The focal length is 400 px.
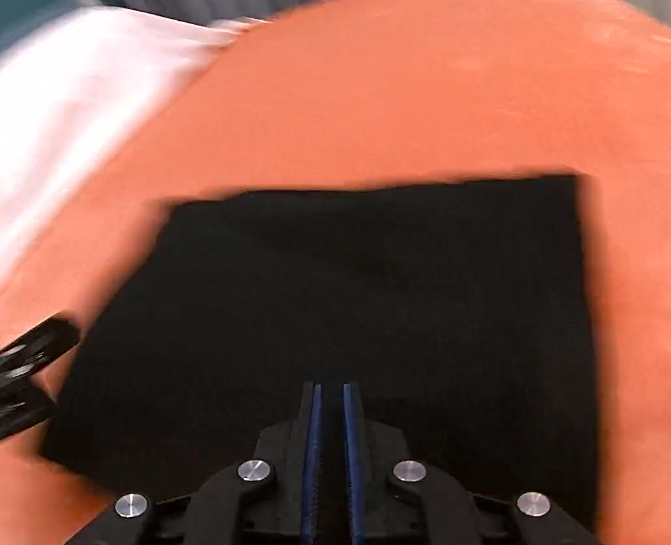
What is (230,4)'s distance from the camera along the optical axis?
176.6cm

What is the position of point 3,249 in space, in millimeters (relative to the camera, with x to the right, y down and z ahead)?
(-610, -50, 549)

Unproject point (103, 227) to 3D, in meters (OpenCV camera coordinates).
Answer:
(-0.315, -0.064, 0.478)

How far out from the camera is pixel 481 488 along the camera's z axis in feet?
0.387

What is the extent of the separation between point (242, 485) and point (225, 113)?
65.2cm

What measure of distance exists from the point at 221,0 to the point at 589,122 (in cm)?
216.4

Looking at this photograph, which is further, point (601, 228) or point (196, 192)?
point (196, 192)

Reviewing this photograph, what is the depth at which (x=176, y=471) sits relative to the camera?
15.7 cm

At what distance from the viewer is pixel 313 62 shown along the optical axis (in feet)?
2.205

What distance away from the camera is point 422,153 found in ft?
1.073

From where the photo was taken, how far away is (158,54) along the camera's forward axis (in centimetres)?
93.2

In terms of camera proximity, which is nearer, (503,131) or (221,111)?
(503,131)

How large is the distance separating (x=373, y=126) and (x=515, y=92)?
0.157 meters

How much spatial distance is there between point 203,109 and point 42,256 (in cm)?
39.9

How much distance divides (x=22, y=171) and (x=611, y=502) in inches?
37.08

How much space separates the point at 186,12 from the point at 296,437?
2.449m

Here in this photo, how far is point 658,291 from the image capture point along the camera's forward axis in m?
0.161

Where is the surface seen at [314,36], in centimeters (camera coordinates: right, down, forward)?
(-4.9, -58.5, 86.7)

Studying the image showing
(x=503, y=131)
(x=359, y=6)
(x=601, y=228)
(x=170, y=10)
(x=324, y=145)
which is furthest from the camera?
(x=170, y=10)

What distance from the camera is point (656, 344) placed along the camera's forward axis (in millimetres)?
143

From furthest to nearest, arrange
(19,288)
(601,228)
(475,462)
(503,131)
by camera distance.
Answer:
(19,288), (503,131), (601,228), (475,462)

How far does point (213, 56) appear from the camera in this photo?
1.155 meters

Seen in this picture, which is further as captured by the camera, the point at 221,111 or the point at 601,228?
the point at 221,111
